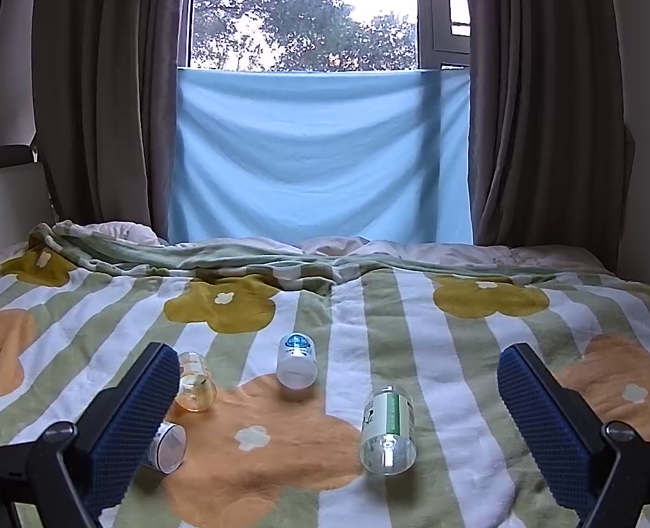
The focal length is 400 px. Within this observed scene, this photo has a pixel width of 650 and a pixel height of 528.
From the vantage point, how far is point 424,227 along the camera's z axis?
1368 millimetres

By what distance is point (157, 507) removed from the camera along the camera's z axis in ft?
1.09

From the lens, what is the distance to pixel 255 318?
2.457 ft

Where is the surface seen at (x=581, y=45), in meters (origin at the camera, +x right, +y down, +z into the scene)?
(0.857, -0.715, 0.955)

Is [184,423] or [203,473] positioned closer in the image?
[203,473]

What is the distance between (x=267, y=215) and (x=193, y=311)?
2.107 feet

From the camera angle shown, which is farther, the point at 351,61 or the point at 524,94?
the point at 351,61

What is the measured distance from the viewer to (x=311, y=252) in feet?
3.48

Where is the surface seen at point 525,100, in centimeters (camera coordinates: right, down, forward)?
(63.8, -51.1, 105.9)

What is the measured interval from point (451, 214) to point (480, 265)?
0.41m

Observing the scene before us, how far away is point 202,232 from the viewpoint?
4.476ft

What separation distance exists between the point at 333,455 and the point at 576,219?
3.820ft

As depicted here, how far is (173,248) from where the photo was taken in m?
0.97

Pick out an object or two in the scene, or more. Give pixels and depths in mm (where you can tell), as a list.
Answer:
- clear green-labelled cup [387, 430]
- amber cup [196, 380]: 512 mm
- red-labelled cup [166, 446]: 384 mm
- blanket [463, 505]: 334 mm

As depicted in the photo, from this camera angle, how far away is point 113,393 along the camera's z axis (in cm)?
8.7

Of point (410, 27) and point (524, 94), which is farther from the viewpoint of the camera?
point (410, 27)

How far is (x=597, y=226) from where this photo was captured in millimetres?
1128

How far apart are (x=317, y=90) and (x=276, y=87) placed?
0.461 ft
